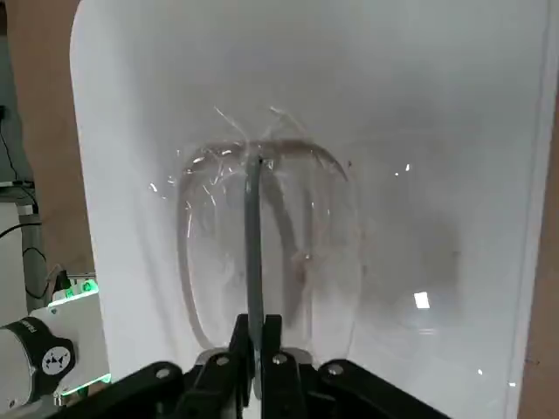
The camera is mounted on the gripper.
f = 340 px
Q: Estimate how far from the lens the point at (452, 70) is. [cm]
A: 16.1
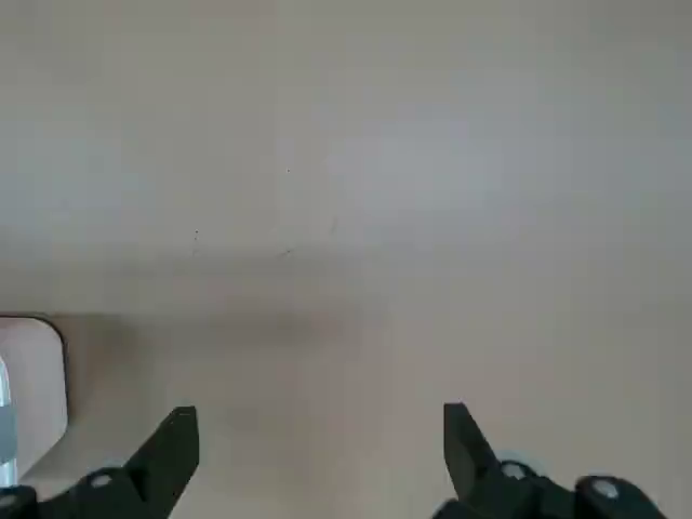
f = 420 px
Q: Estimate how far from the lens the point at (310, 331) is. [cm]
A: 25.1
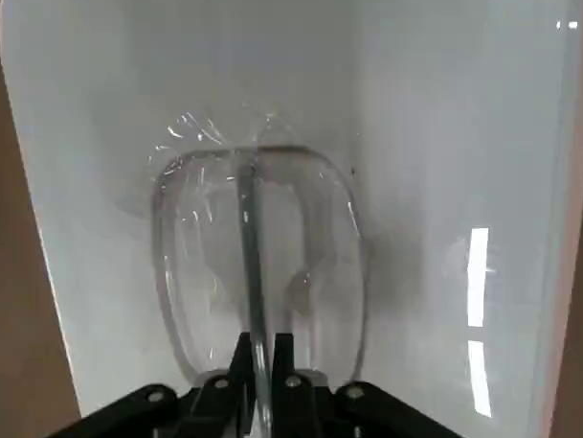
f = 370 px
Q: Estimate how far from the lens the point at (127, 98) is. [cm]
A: 19.5
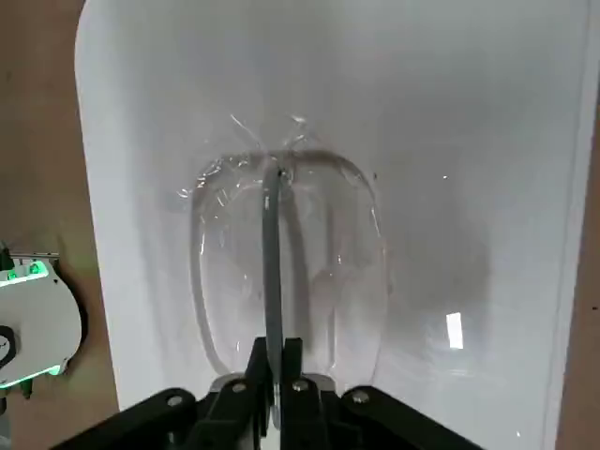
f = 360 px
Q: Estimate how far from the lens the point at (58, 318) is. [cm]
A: 52.6
